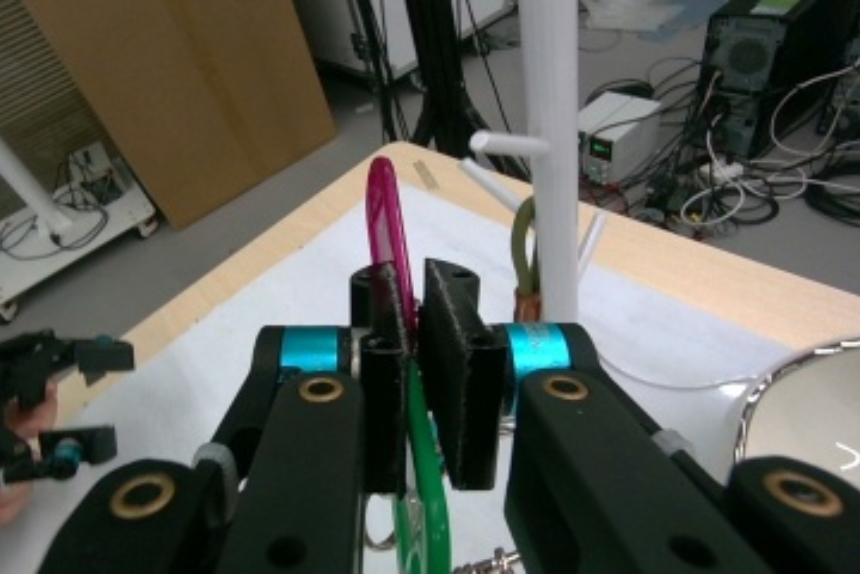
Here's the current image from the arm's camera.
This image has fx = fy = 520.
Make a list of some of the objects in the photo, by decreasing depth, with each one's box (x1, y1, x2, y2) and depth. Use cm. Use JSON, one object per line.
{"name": "white power supply box", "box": [67, 141, 129, 189], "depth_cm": 194.8}
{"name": "cardboard sheet", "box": [24, 0, 334, 227], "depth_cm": 168.0}
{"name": "white power supply box", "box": [578, 91, 662, 184], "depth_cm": 133.2}
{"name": "black tripod", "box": [356, 0, 530, 182], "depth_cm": 133.1}
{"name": "black computer tower", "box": [698, 0, 860, 158], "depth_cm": 118.5}

